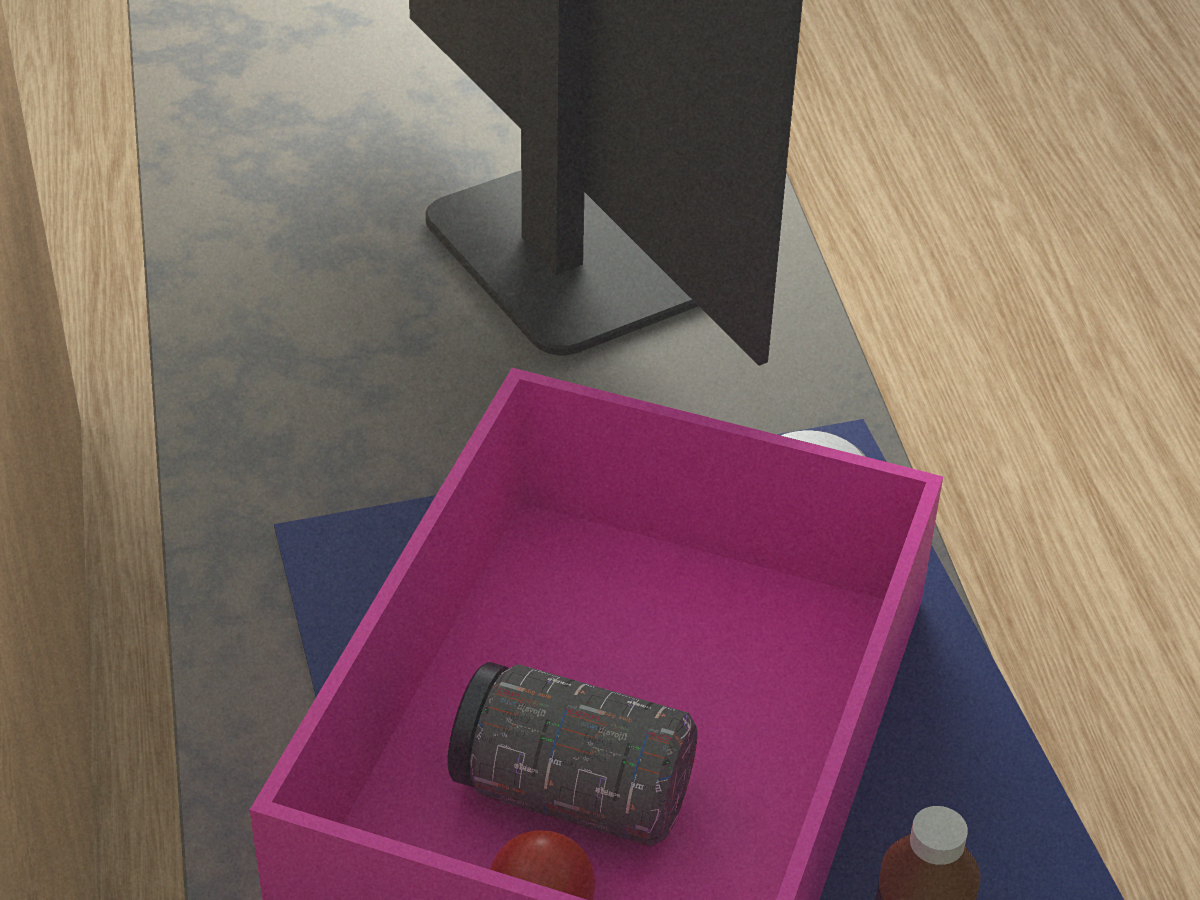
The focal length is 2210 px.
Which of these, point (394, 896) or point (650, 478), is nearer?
point (394, 896)

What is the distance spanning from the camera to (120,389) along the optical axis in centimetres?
293.2

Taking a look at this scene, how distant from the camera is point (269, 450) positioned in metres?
1.61

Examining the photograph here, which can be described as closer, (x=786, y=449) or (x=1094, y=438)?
(x=786, y=449)

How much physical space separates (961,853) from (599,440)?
1.387ft

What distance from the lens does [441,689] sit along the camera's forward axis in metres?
1.44

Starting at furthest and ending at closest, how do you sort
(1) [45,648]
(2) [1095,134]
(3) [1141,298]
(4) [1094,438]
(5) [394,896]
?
(2) [1095,134] > (3) [1141,298] > (4) [1094,438] > (1) [45,648] > (5) [394,896]

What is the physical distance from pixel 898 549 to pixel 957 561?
4.204 ft

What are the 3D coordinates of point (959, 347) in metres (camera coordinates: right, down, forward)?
(0.493, -0.141, 3.030)

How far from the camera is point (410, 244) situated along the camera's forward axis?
5.895 feet

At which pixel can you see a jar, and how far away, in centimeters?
(573,751), 131.3 centimeters

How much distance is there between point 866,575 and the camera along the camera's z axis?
150.1 cm

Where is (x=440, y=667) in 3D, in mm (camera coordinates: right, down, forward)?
(-105, 144, 1458)

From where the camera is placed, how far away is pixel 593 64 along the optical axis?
163.2cm

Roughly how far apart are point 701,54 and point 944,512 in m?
1.40

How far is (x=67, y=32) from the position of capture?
11.672ft

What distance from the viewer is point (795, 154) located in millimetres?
3353

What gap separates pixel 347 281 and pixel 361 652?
0.52 metres
